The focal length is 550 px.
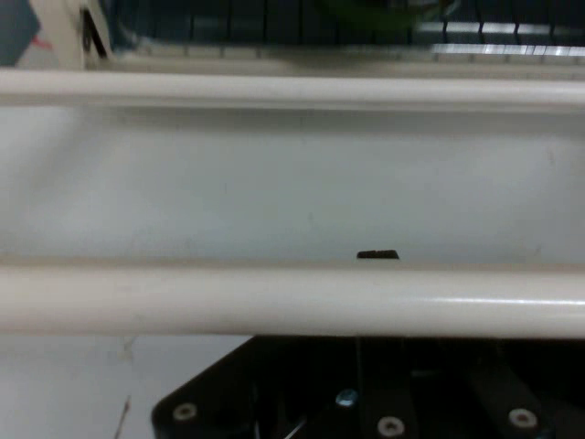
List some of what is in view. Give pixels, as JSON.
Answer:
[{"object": "handle", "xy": [274, 297]}]

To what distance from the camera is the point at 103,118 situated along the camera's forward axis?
34.1 centimetres
